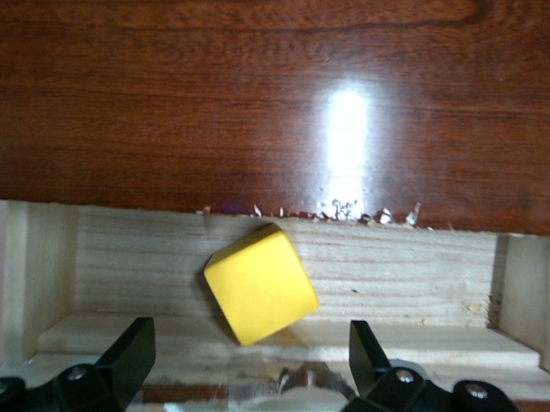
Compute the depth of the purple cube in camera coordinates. I don't see the purple cube anywhere in the frame.
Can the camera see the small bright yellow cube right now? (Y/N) Y
